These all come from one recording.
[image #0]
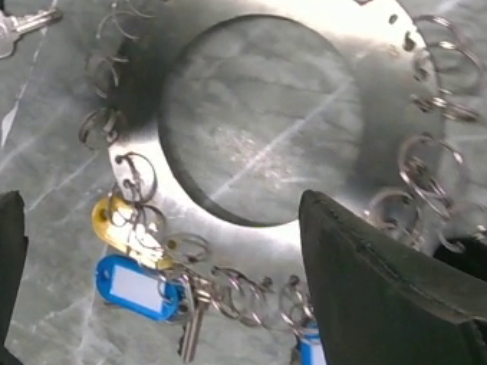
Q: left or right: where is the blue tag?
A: left
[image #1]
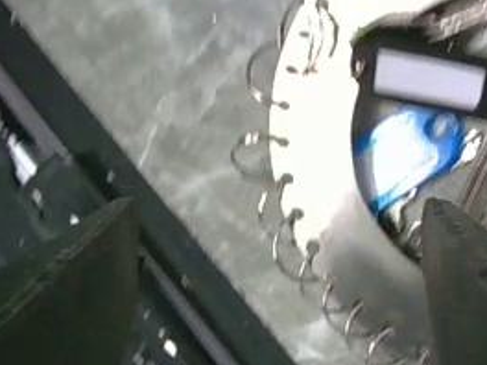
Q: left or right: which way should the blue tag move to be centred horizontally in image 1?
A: left
